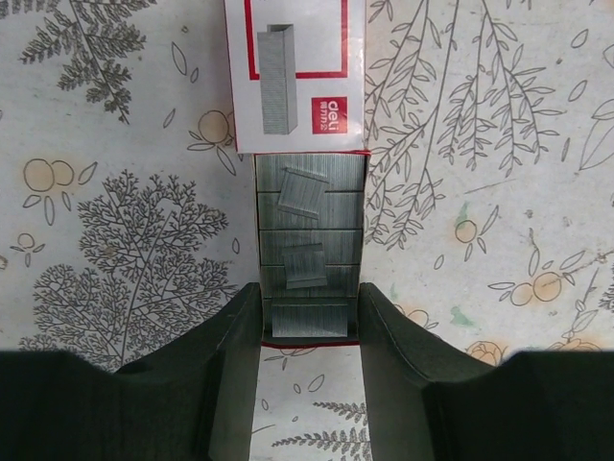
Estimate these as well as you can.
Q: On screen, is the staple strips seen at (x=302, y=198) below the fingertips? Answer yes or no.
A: no
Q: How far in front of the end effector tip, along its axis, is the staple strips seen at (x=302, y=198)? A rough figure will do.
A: 1 cm
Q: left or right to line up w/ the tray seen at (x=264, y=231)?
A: left
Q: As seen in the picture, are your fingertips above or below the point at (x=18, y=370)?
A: above
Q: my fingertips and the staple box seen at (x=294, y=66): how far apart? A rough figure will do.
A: 7 cm
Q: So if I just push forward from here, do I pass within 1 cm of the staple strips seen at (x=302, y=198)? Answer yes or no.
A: no
